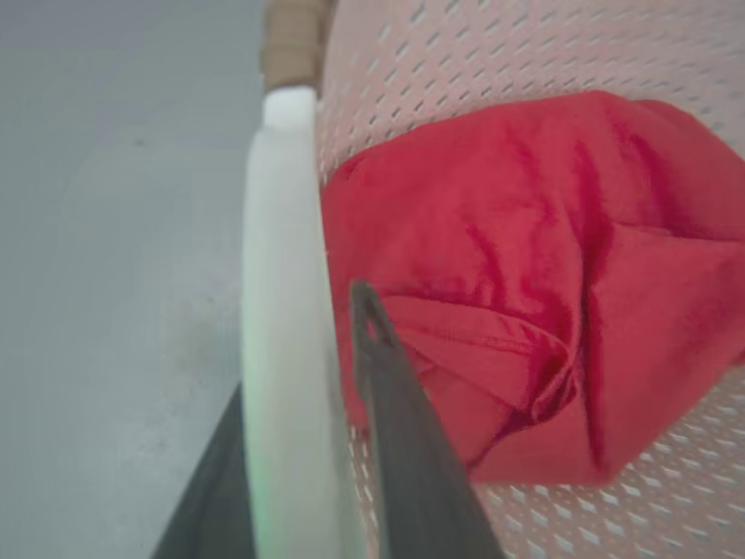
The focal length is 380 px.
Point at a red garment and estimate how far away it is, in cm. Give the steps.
Position in the image: (553, 226)
Endpoints: (547, 99), (603, 481)
Apparent size = √((603 - 547)² + (481 - 99)²) = 386 px
True size ≈ 20.2 cm
Distance = focal length · true size / apparent size = 380 · 20.2 / 386 = 19.9 cm
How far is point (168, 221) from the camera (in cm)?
23.4
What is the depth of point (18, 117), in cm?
22.3
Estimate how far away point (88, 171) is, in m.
0.23
